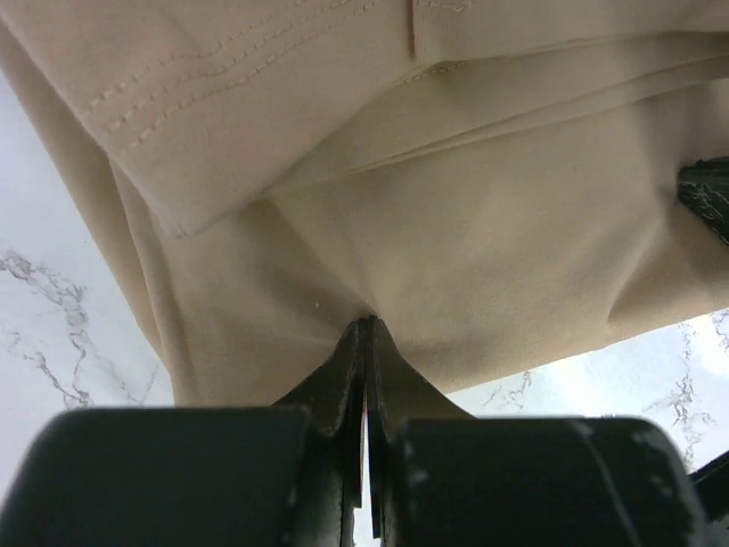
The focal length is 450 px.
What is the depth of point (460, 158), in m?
0.131
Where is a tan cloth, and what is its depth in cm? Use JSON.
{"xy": [461, 124], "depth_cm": 12.3}
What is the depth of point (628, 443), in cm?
3.2
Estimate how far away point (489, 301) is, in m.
0.146
